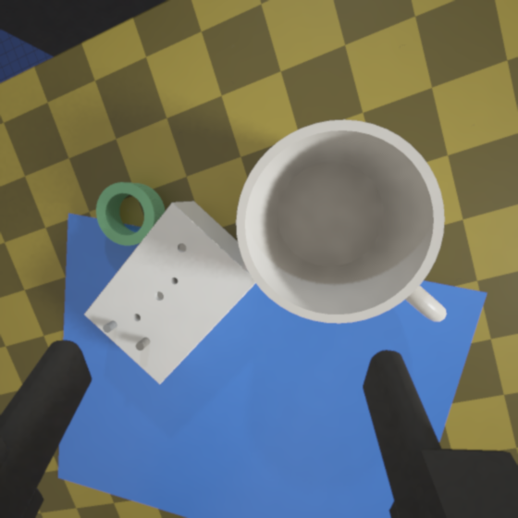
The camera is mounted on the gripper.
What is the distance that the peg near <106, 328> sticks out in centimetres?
~0.8 cm
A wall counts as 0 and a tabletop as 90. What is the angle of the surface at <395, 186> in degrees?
~4 deg
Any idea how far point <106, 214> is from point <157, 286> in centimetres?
~7.4 cm
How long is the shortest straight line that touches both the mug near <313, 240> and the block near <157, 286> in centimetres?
~1.7 cm
